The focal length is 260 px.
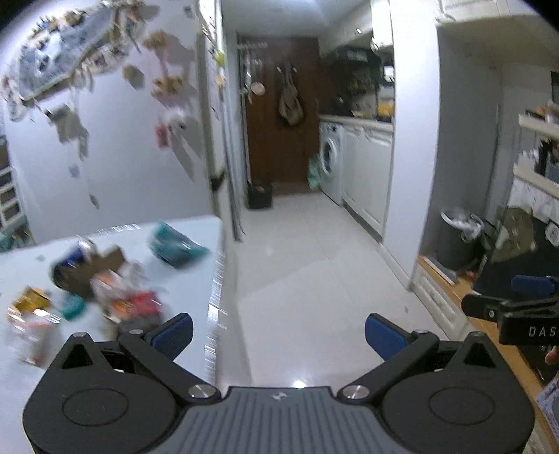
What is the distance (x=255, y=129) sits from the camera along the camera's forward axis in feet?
9.19

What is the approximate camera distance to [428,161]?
1105 millimetres

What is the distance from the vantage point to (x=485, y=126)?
89.9cm

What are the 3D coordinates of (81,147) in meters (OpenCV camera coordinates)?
(-0.901, -0.495, 0.862)

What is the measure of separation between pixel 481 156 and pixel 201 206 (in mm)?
1433

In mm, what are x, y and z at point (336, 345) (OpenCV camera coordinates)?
(272, 424, 1162)

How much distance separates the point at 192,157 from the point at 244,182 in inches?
74.68

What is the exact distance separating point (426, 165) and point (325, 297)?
91.8 centimetres

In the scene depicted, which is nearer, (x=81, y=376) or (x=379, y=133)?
(x=81, y=376)

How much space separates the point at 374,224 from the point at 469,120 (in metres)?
1.11

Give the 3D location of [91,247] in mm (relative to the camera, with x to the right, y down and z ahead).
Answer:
(-319, -13, 360)

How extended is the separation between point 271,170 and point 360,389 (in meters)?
3.23

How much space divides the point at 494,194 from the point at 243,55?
2682 millimetres

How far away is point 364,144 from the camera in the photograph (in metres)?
1.82

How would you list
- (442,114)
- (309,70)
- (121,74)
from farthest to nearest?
(309,70)
(442,114)
(121,74)

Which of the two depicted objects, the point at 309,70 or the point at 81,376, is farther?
the point at 309,70

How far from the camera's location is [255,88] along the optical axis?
2556 millimetres

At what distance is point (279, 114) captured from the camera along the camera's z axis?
2.76m

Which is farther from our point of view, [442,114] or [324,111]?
[324,111]

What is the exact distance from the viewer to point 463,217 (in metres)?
1.09

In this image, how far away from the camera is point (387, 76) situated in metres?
1.34

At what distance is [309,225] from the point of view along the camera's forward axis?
225.5 centimetres

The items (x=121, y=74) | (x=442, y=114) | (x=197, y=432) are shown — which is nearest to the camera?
(x=197, y=432)
